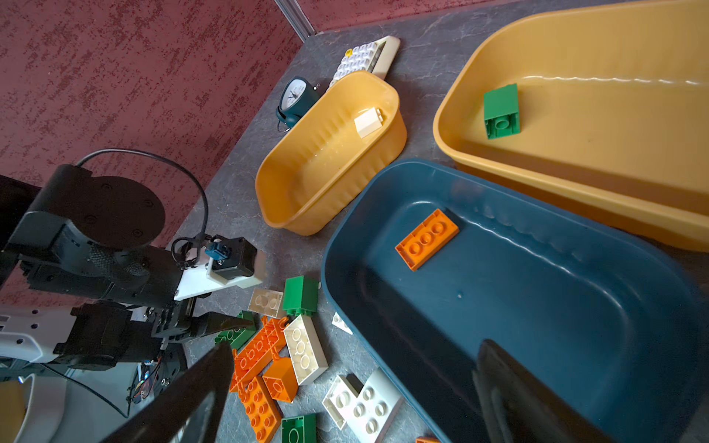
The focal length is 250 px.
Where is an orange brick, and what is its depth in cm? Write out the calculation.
Location: (434, 233)
Endpoints: (404, 260), (449, 219)
Apparent span = √((449 - 404)² + (260 - 219)²) = 61 px
Real span ≈ 6.4 cm
Depth = focal length · real span / apparent span = 250 · 6.4 / 61 = 26.2 cm
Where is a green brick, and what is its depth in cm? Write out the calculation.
Location: (301, 287)
Endpoints: (284, 294), (317, 297)
Apparent span = √((317 - 284)² + (297 - 294)²) = 33 px
Real span ≈ 4.4 cm
Depth = focal length · real span / apparent span = 250 · 4.4 / 33 = 33.3 cm
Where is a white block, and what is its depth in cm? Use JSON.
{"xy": [308, 360], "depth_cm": 28.0}
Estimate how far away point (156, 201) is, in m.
0.22
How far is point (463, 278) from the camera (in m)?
0.25
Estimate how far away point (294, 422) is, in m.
0.27
